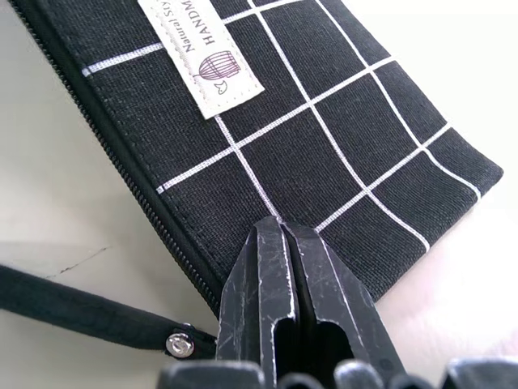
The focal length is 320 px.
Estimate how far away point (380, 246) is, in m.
0.110
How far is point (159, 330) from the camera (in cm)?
8.8
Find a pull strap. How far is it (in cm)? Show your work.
Location: (65, 307)
Endpoints: (98, 337), (110, 300)
Span in pixels = √((110 - 98)² + (337 - 300)²) = 39 px
Actual span ≈ 1.1 cm
Distance from the camera = focal length × actual span / span in pixels = 320 × 1.1 / 39 = 9.0 cm
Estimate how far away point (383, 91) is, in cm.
13.3
